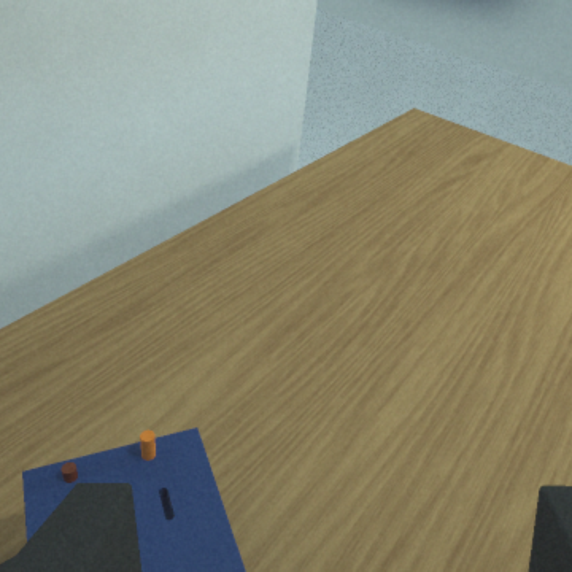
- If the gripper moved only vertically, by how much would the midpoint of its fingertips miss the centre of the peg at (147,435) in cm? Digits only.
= 17.6
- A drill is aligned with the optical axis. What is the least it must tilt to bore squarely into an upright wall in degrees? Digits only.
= 38
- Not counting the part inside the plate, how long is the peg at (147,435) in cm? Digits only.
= 1.7
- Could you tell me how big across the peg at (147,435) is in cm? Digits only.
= 0.8
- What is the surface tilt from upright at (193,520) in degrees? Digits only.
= 90
